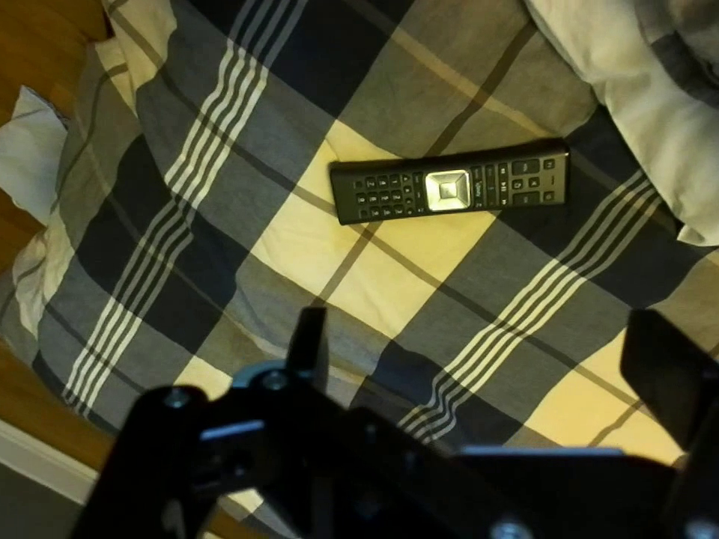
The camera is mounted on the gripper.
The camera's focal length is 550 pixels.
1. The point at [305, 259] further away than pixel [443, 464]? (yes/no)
yes
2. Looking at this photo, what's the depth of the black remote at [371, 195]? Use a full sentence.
Seen from the camera, the black remote at [371, 195] lies at a depth of 18 inches.
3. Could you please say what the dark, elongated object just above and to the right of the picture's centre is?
A remote control
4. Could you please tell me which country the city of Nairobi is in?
Nairobi is in Kenya.
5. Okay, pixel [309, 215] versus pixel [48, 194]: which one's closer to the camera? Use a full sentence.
Between pixel [309, 215] and pixel [48, 194], the one that comes first in depth is pixel [309, 215].
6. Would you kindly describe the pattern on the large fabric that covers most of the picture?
Plaid, with groups of white stripes
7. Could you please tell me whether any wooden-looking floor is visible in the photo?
Yes, some brown wooden-looking floor is visible along the left side.
